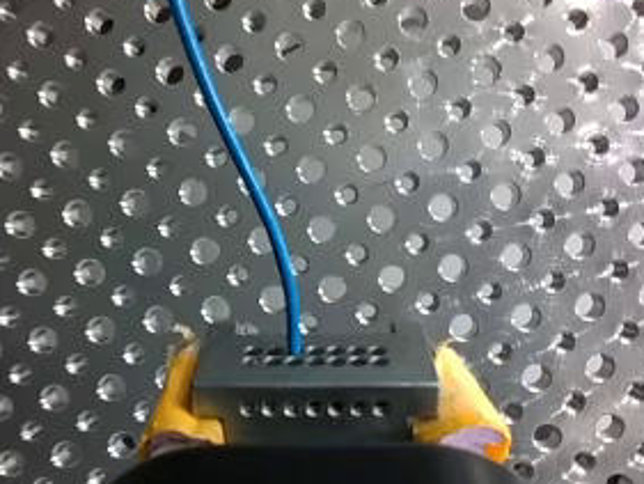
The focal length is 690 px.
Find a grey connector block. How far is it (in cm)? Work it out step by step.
Pixel: (338, 395)
Endpoints: (193, 386), (436, 383)
Span in the image = √((436 - 193)² + (386 - 383)²) = 243 px
Physical span ≈ 4.0 cm
Distance = focal length × physical span / span in the image = 690 × 4.0 / 243 = 11.4 cm
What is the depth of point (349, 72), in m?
0.224
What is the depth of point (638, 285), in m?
0.223
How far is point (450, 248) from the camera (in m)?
0.226
